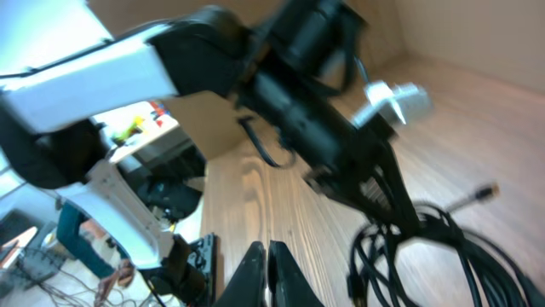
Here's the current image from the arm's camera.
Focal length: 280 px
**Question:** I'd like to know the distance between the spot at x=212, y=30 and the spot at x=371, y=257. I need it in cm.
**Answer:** Roughly 24.7 centimetres.

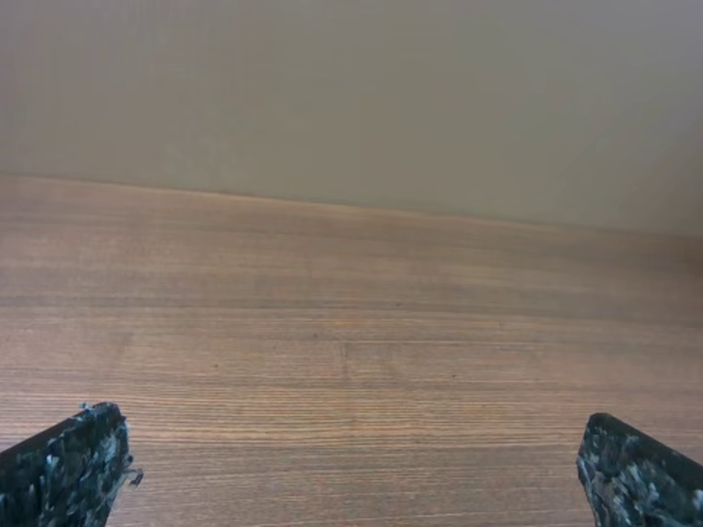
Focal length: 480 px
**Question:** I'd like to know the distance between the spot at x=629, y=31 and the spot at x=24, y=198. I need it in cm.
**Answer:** Roughly 71.9 centimetres.

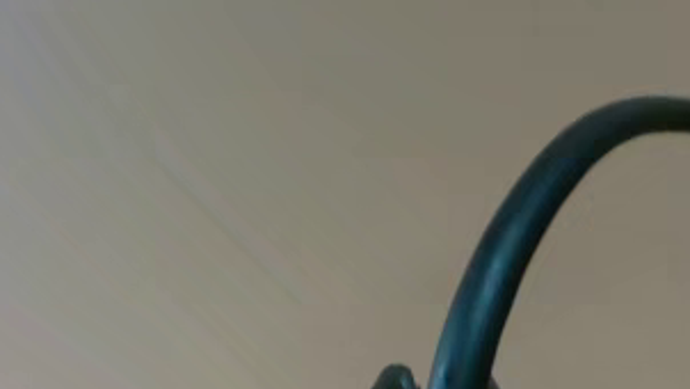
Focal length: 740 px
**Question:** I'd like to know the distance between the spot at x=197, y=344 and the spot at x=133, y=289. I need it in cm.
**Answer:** Roughly 4.4 centimetres.

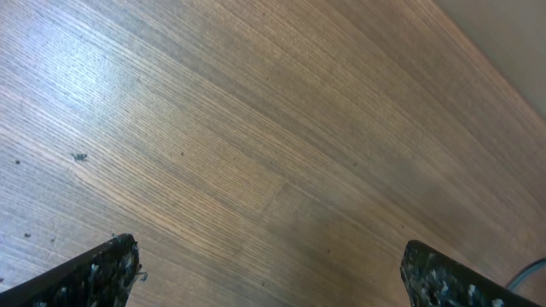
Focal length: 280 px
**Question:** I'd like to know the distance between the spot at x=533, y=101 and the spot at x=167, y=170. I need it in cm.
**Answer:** Roughly 48.4 centimetres.

